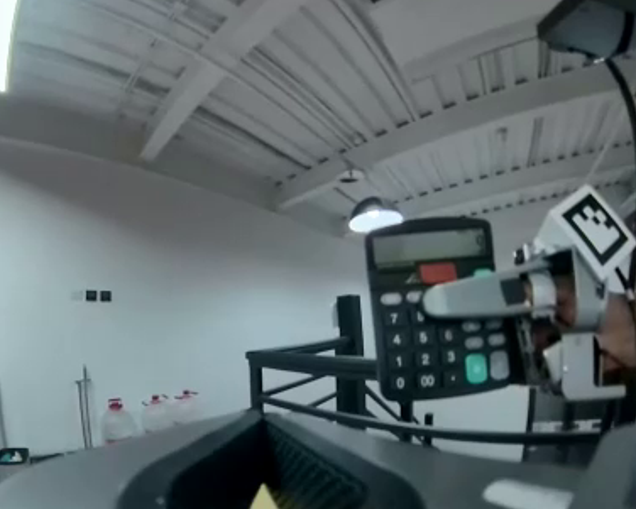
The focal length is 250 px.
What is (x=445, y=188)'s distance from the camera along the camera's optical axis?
389.5 cm

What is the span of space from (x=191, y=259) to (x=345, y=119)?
197.9 centimetres

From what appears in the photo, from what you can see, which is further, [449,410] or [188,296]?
[449,410]

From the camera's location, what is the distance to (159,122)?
5.312 ft

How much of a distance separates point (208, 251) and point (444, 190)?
3.533 meters

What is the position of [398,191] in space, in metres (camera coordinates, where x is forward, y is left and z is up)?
(3.954, -1.228, 0.955)

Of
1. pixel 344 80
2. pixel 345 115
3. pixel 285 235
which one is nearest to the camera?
pixel 344 80

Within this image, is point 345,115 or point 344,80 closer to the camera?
point 344,80

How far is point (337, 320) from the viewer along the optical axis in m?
2.048

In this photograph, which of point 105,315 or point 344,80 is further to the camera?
point 344,80

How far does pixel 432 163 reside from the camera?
3.216 meters

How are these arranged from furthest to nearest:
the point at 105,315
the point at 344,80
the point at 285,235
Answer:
the point at 285,235
the point at 344,80
the point at 105,315

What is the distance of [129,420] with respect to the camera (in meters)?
1.283

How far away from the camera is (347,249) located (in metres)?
5.058

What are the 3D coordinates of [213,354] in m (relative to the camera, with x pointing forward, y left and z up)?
(2.189, 0.985, -0.965)

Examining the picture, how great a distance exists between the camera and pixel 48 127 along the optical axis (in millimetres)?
1225

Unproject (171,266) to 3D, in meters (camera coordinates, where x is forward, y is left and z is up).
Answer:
(2.039, 1.303, -0.079)

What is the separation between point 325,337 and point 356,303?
6.760 feet

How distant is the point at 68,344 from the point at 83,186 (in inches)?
49.59

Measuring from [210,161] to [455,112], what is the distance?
247.5 cm

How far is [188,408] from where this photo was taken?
5.535 feet

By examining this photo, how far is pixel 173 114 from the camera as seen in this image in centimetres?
155.7

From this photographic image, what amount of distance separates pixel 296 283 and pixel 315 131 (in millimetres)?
1958
